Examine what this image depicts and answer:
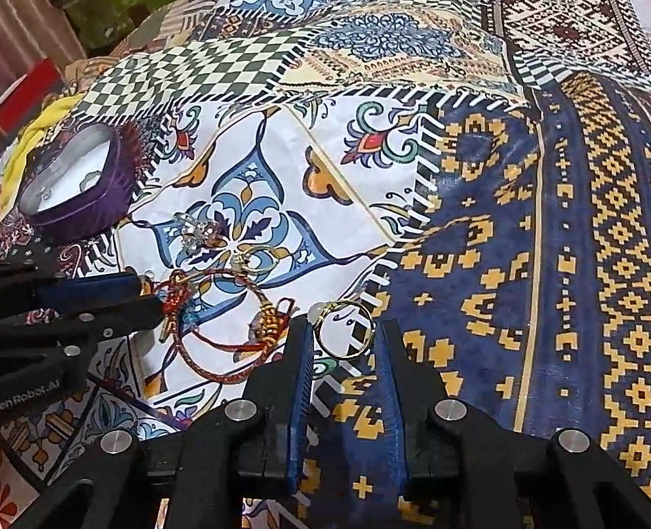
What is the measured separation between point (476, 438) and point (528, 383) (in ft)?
0.129

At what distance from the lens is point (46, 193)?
265 millimetres

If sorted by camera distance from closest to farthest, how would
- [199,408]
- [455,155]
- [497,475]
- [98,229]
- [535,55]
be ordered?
[497,475], [199,408], [455,155], [98,229], [535,55]

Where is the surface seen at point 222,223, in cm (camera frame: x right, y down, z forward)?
(-6.1, -2.4, 23.6)

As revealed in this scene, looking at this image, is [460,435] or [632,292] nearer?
[460,435]

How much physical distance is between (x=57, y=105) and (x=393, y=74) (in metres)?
0.516

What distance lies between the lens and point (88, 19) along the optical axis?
4.212 ft

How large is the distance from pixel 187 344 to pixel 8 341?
90 millimetres

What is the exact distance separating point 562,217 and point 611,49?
0.407 meters

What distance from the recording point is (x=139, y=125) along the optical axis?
1.011 feet

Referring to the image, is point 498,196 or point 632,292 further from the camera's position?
point 498,196

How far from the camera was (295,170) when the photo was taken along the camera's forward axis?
227mm

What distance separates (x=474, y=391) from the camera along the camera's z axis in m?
0.103

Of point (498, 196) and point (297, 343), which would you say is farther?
point (498, 196)

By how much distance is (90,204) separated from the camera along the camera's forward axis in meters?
0.237

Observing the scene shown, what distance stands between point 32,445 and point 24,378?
9.6 centimetres

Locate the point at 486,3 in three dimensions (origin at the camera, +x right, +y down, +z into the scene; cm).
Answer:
(21.9, -35.2, 43.7)

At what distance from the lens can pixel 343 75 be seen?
0.258 m

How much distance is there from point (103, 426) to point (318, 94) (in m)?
0.235

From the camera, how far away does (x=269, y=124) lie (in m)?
0.236

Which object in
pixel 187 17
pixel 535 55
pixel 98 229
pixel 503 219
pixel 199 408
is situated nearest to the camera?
pixel 503 219

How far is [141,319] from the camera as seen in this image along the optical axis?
0.190m

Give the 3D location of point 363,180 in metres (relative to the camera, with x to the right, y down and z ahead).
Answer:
(0.020, -0.045, 0.213)
